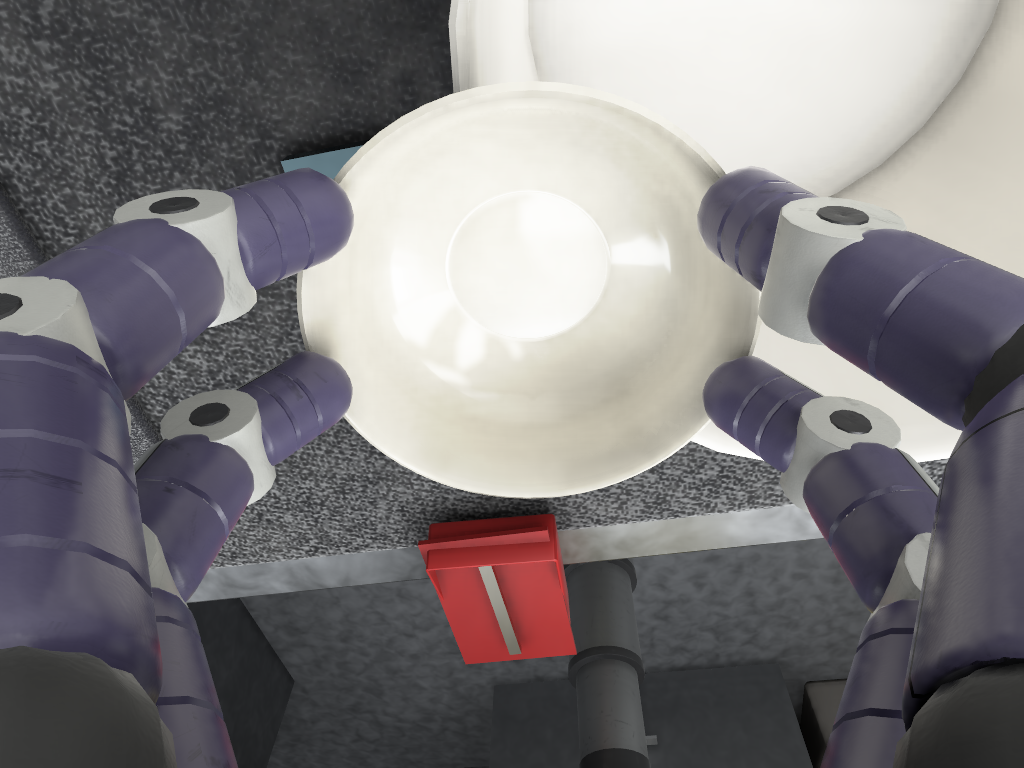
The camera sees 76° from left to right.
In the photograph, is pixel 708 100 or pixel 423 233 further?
pixel 708 100

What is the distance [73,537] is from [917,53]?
0.559 metres

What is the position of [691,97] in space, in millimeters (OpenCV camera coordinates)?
(131, -209, 474)

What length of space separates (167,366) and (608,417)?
1.726 ft

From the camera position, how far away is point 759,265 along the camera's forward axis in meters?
0.156

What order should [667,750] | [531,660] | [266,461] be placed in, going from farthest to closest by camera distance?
1. [531,660]
2. [667,750]
3. [266,461]

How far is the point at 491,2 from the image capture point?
0.862 feet

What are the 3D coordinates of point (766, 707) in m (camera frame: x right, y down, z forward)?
(0.872, 1.109, 2.231)

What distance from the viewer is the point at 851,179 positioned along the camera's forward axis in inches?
19.60

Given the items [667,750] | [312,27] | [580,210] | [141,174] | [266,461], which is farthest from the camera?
[667,750]

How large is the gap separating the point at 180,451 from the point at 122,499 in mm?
91

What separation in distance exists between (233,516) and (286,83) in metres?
0.418

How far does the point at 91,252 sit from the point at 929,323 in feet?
0.515

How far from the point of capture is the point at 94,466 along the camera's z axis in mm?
83

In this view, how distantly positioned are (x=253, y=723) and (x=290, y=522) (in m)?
1.919

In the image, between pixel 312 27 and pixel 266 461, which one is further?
pixel 312 27

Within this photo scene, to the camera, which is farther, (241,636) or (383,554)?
(241,636)

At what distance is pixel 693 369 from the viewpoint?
0.787ft

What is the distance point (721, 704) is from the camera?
7.442 ft

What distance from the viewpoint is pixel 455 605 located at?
2.460 feet

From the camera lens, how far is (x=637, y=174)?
221 millimetres

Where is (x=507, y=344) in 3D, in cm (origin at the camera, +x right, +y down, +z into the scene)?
(-0.2, -1.6, 27.0)

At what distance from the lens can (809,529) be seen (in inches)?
29.89
